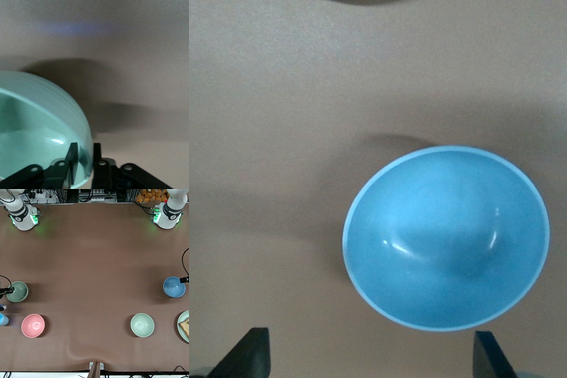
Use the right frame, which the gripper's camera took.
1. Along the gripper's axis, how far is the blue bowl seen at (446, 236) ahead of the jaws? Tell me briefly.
0.118 m in the pointing direction.
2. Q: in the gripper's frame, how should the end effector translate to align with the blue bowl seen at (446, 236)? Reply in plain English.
0.053 m to the right and 0.038 m up, then it's aligned.
